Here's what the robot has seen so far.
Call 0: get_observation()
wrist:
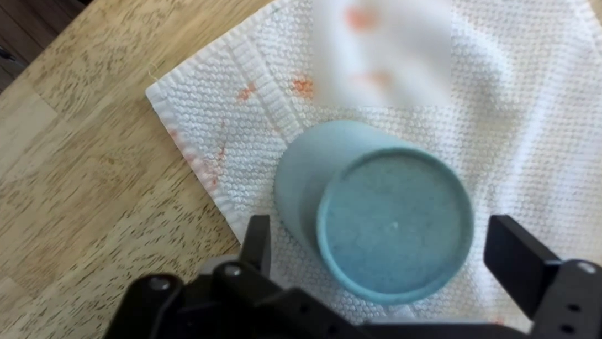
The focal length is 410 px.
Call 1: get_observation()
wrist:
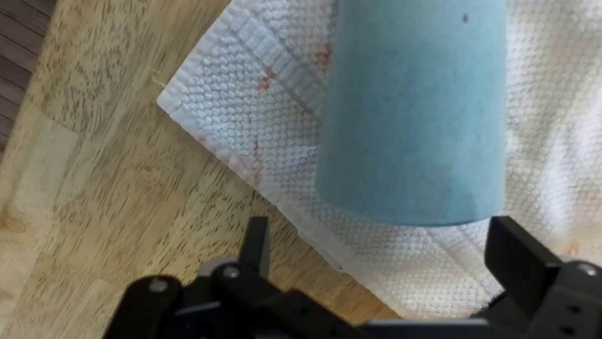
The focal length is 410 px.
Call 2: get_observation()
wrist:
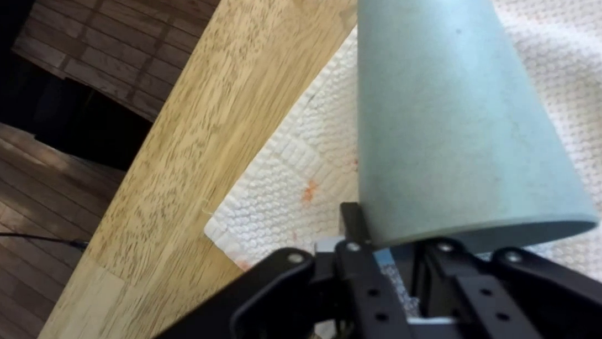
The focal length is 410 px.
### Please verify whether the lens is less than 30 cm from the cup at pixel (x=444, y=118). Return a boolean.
true

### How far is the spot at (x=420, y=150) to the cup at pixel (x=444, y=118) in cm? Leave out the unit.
1.3

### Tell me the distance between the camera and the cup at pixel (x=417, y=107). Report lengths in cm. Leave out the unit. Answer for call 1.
15.6

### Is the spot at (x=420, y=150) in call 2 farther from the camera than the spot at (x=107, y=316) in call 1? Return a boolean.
false

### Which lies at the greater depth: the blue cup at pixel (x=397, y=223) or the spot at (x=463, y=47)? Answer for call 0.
spot at (x=463, y=47)

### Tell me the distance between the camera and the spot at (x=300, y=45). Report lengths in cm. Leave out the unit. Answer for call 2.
23.7

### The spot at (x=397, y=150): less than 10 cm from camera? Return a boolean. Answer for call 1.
false

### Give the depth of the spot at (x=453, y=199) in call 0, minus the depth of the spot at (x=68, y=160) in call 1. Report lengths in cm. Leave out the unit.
-11.7

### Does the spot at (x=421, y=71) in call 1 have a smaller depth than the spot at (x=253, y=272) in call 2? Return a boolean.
false

